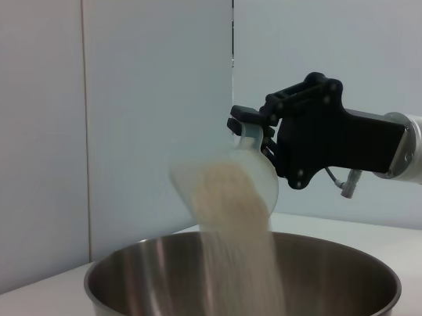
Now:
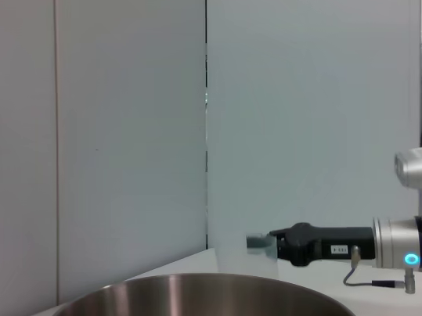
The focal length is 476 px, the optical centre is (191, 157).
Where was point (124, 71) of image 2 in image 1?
[152, 33]
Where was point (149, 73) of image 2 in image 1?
[176, 36]
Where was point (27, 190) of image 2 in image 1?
[60, 151]
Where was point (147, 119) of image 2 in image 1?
[175, 82]
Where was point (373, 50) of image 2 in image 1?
[409, 8]
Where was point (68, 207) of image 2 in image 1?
[99, 169]
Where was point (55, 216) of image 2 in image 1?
[87, 177]
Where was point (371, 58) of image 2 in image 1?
[407, 16]
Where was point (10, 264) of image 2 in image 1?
[46, 223]
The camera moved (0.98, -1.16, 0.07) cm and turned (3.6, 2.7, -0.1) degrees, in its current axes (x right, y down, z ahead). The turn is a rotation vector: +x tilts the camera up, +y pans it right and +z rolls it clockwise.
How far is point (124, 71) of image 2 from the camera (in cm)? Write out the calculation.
Match in image 1: (152, 33)
Lens distortion: small
With the camera's turn undone = (152, 33) rotated by (-3.6, -2.7, 0.1) degrees = (130, 64)
Disparity in y = 64 - 71 = -7 px, too small to triangulate
Depth by eye: about 76.6 cm
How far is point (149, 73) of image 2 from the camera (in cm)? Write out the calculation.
Match in image 1: (176, 36)
Lens distortion: small
With the camera's turn undone = (176, 36) rotated by (-3.6, -2.7, 0.1) degrees = (154, 67)
Disparity in y = 67 - 73 = -6 px, too small to triangulate
Depth by eye: about 81.9 cm
